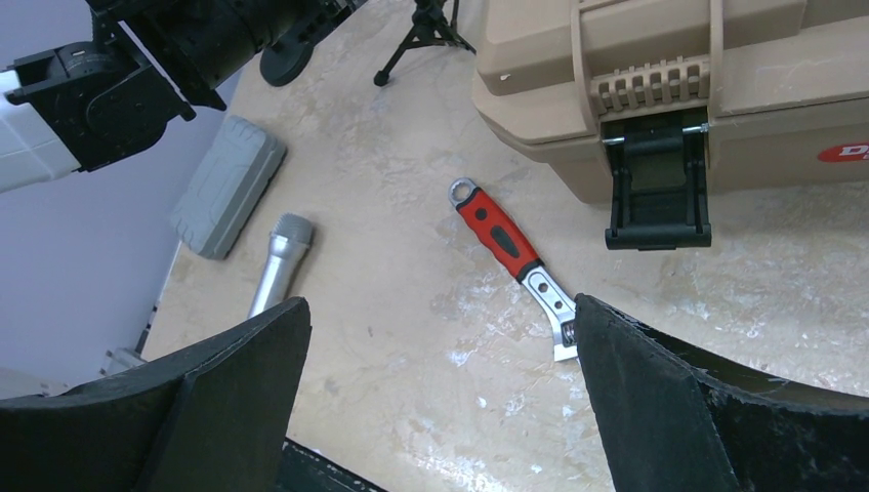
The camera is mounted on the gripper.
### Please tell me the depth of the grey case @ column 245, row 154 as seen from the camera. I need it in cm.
62.0 centimetres

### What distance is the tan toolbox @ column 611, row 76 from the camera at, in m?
0.213 metres

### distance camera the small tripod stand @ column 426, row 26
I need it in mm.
506 millimetres

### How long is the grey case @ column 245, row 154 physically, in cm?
19.6 centimetres

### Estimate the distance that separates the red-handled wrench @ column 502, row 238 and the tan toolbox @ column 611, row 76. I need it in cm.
22.1 centimetres

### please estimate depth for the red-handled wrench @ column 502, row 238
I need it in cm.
42.0 centimetres

